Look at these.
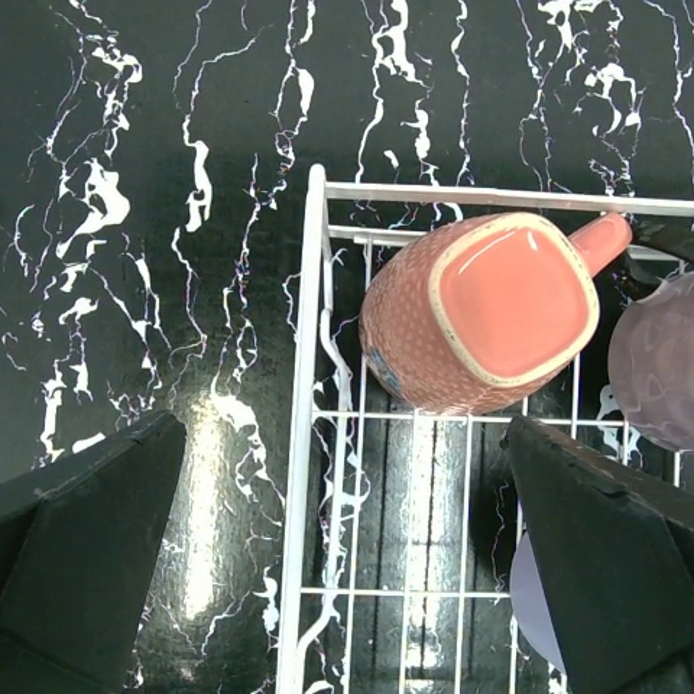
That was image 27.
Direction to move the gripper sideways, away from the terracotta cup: left.
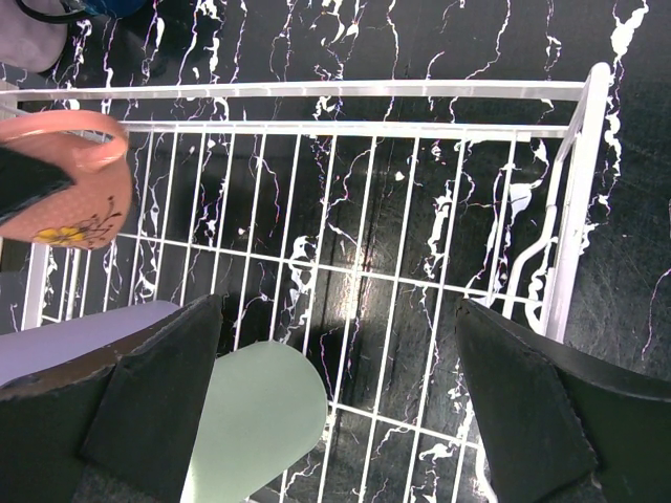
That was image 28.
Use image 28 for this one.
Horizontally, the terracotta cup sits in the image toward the left.
